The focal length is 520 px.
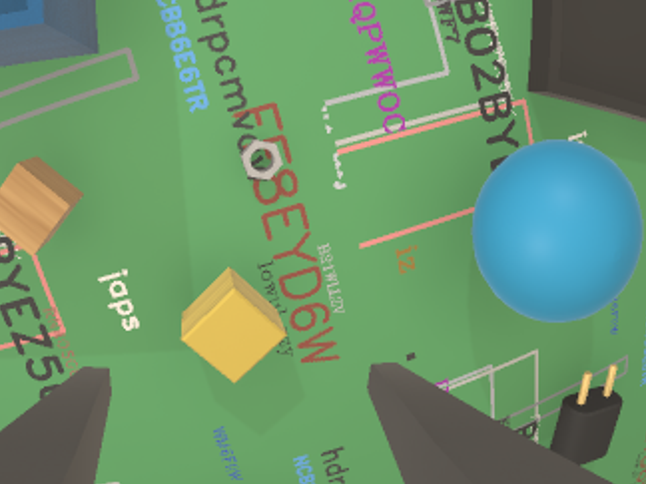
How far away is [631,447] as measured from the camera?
0.939ft

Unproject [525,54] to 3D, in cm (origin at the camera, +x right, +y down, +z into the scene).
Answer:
(8.8, -7.6, 20.1)

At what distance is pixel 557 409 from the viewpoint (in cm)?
25.5

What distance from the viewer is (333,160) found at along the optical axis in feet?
0.63

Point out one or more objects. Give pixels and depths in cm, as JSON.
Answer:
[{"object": "charger", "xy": [587, 421], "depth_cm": 23.5}, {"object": "nut", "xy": [270, 168], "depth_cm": 18.1}, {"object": "cube", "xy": [232, 325], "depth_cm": 17.1}, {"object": "ball", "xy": [557, 232], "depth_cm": 15.5}]

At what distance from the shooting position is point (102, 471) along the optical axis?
0.20 meters

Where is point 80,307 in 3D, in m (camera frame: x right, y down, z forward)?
(-0.091, 0.026, 0.183)

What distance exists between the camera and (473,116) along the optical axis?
0.20 m

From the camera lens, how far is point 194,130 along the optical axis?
0.18 meters

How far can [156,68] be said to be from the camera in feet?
0.55

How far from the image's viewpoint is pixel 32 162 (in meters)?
0.16
